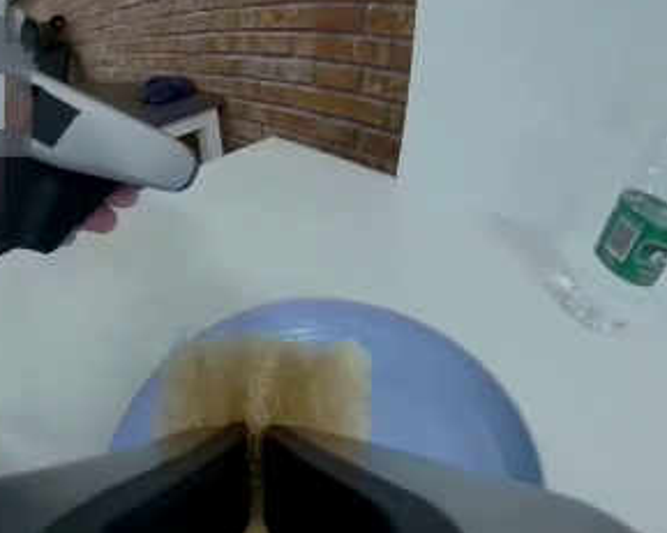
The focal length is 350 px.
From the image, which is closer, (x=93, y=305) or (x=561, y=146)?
(x=93, y=305)

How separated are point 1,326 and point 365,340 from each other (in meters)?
0.346

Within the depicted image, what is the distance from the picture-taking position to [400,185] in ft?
1.575

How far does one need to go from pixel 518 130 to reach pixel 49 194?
0.435m

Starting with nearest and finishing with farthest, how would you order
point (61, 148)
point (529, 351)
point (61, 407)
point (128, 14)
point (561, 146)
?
1. point (61, 148)
2. point (61, 407)
3. point (529, 351)
4. point (561, 146)
5. point (128, 14)

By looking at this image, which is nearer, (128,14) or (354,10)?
(354,10)

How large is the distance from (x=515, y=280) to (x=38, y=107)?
0.395 metres

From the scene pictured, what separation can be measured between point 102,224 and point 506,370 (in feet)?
0.994

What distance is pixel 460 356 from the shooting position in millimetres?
243

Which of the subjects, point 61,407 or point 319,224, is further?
point 319,224

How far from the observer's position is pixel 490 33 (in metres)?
0.328

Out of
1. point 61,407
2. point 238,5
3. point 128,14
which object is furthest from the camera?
point 128,14

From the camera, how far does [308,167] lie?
514 millimetres

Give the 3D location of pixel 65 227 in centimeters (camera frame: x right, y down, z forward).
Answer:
(-13.9, -2.0, 14.8)

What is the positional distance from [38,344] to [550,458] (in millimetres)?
418

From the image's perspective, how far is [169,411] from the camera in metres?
0.115

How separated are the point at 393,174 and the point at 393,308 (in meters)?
0.467

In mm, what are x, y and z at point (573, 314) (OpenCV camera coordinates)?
(228, 46, 310)

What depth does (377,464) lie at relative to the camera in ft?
0.260

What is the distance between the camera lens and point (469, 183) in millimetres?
436

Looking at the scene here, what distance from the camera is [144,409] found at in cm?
19.1

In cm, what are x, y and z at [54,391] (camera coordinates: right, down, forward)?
(-21.6, 10.3, 21.3)

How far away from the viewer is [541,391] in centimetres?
25.4
